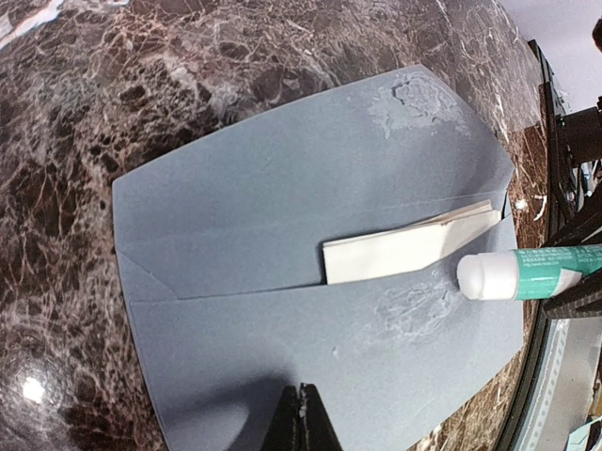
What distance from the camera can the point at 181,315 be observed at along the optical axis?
0.08 meters

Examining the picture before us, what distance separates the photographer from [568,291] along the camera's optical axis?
0.10 m

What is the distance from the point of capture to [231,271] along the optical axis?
3.57 inches

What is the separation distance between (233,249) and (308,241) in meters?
0.03

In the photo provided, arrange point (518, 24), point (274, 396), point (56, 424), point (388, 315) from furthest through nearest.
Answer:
point (518, 24) > point (388, 315) > point (274, 396) > point (56, 424)

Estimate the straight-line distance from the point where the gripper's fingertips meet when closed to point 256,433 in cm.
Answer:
1.9

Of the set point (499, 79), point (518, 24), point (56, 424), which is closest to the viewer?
point (56, 424)

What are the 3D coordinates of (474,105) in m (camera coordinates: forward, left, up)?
(0.182, -0.121, 0.081)

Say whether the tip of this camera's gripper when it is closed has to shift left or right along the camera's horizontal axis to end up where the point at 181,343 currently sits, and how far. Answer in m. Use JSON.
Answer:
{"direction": "left", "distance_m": 0.033}

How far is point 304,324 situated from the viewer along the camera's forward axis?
99 millimetres

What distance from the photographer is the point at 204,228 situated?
0.09 metres

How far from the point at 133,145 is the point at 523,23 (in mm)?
579

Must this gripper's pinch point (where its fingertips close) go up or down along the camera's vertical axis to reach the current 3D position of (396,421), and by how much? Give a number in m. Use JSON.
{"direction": "down", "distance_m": 0.028}

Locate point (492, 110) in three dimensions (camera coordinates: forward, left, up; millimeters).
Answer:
(197, -147, 86)

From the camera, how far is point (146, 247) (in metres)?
0.08

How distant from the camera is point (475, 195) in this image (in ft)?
0.50

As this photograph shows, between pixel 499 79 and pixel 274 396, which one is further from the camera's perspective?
pixel 499 79

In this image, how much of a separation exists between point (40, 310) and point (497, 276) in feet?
0.52

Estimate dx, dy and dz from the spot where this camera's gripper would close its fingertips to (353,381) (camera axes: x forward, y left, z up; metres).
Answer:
(0.013, -0.019, -0.001)

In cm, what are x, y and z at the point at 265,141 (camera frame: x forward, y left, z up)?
(9.6, 0.8, 2.6)

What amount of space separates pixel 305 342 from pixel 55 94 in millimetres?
109

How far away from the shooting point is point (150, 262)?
8.0 cm

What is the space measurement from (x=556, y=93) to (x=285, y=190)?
0.47 metres

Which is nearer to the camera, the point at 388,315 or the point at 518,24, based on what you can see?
the point at 388,315

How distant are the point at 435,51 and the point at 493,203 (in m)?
0.10

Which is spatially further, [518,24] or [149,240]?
[518,24]

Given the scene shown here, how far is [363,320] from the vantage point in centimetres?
11.0
